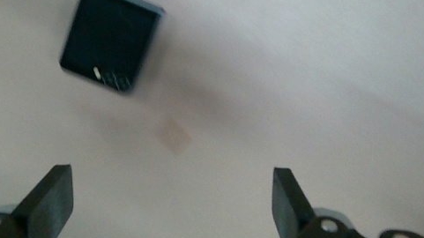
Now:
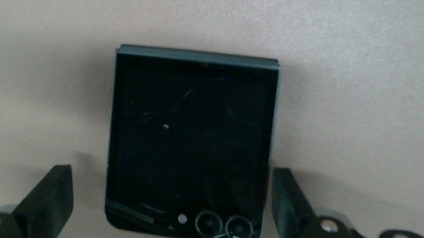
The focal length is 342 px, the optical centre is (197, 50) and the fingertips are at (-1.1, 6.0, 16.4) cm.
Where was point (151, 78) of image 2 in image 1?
[99, 0]
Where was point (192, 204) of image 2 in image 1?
[103, 64]
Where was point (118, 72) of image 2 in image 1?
out of view
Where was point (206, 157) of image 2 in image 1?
[116, 44]
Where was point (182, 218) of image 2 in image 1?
[96, 69]
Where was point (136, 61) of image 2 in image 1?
out of view
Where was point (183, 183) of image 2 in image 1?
[101, 54]
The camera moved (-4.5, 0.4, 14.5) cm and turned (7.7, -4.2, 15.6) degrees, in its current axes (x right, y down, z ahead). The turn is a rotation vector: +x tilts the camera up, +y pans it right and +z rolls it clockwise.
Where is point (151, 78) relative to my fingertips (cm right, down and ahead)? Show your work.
In image 1: (99, 0)
Lens distortion: small
Without the rotation = (99, 0) rotated by (-7.7, 4.2, -15.6) degrees = (122, 70)
Parallax in x = 122 − 151 = -29 px
Pixels from centre = 122 − 197 = -75 px
Depth = (focal length × move right − pixels from centre × move ahead) / parallax = (342 × (-4.5) − (-75) × 14.5) / (-29) = (-1539 − (-1087.5)) / (-29) = -451.5 / (-29) = 15.6 cm
Right of the camera = (x − centre x) × depth / focal length = (151 − 197) × 15.6 / 342 = -2.1 cm
Down from the camera = (y − centre y) × depth / focal length = (78 − 50) × 15.6 / 342 = 1.3 cm
From the fingertips = (right, down, depth) − fingertips = (-2.1, 1.3, 15.6) − (-1.1, 6.0, 16.4) = (-1.0, -4.7, -0.8) cm
Between the fingers? no
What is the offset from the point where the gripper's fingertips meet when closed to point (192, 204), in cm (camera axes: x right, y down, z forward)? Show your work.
In image 1: (103, 64)
Lens distortion: small
Without the rotation = (103, 64) rotated by (-7.7, 4.2, -15.6) degrees = (141, 131)
Parallax in y = 131 − 204 = -73 px
Pixels from centre = 131 − 50 = 81 px
Depth = (focal length × move down − pixels from centre × move ahead) / parallax = (342 × 0.4 − 81 × 14.5) / (-73) = (136.8 − 1174.5) / (-73) = -1037.7 / (-73) = 14.2 cm
Right of the camera = (x − centre x) × depth / focal length = (192 − 197) × 14.2 / 342 = -0.2 cm
Down from the camera = (y − centre y) × depth / focal length = (204 − 50) × 14.2 / 342 = 6.4 cm
From the fingertips = (right, down, depth) − fingertips = (-0.2, 6.4, 14.2) − (-1.1, 6.0, 16.4) = (0.9, 0.4, -2.2) cm
Between the fingers? yes
